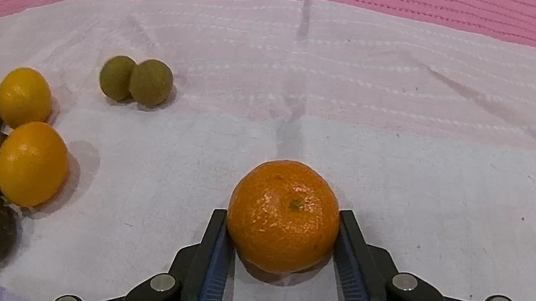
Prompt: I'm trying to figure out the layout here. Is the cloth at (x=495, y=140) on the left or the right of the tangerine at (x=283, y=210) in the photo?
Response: Right

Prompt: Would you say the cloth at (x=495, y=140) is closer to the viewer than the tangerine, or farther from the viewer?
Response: Farther

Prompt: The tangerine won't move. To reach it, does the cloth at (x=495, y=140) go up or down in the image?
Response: Down

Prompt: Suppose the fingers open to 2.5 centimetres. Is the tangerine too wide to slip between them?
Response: Yep

